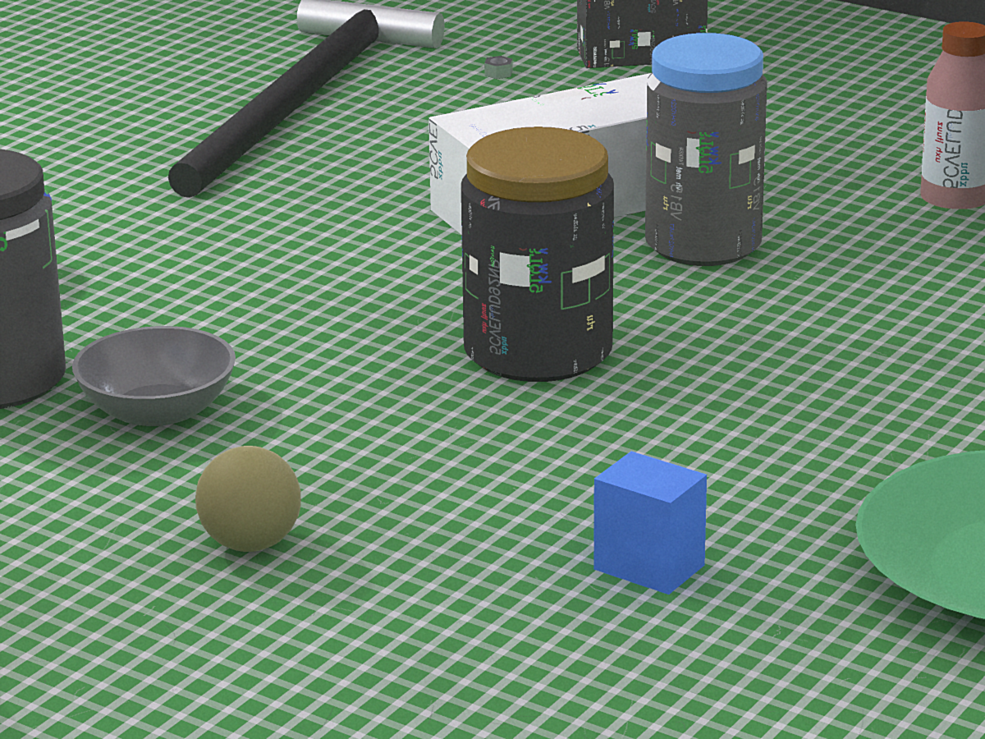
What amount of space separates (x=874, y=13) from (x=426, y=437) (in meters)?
0.76

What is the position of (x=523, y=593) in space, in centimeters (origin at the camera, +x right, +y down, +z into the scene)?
(1.6, 11.4, 149.3)

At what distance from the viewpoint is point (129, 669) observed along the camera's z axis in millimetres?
1433

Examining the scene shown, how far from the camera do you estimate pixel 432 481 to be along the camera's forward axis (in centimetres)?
160.0

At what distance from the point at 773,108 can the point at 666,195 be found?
282mm

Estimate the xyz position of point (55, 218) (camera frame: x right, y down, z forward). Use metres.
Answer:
(-0.288, -0.099, 1.925)

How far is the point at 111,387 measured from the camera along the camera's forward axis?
5.534 feet

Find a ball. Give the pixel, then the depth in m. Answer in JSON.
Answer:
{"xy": [248, 498], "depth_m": 1.501}

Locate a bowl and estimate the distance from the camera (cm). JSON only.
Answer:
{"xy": [154, 373], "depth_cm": 170.3}

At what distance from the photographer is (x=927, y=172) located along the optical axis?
192.5 centimetres

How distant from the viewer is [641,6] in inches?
84.36

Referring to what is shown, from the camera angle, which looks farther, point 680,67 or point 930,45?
point 930,45

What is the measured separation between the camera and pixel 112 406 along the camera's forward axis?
1637mm

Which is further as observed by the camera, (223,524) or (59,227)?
(59,227)

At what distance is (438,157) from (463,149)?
4.1 centimetres

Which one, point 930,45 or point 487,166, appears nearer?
point 487,166

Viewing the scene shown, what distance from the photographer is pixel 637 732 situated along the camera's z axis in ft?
4.53

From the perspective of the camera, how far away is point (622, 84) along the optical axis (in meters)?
1.95

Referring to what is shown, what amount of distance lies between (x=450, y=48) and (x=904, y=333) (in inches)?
22.37
